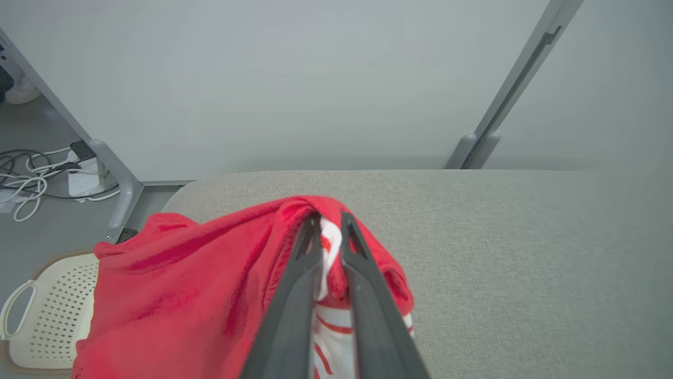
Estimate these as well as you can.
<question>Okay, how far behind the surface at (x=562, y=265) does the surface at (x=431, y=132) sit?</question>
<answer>33.3 cm</answer>
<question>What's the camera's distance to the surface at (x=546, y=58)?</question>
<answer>51.2 cm</answer>
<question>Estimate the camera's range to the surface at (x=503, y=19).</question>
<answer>44.5 cm</answer>
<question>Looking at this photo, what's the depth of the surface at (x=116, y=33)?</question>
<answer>42.3 cm</answer>
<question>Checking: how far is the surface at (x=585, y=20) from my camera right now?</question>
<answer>45.2 cm</answer>
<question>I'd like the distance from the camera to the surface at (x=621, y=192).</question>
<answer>40.9 cm</answer>
